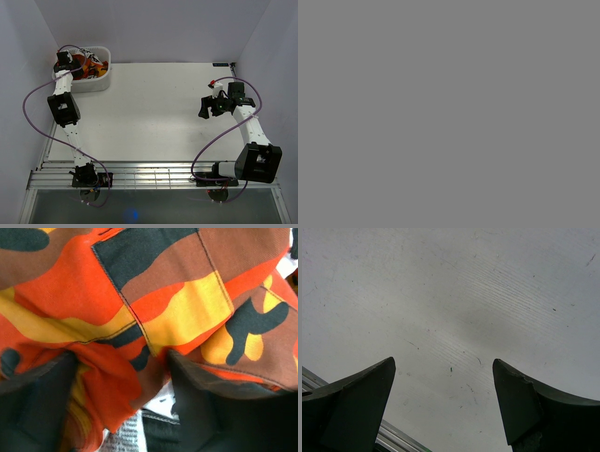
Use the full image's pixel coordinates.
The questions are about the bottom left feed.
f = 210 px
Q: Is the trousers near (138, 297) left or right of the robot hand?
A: Right
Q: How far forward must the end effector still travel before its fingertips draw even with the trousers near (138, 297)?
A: 1.1 cm
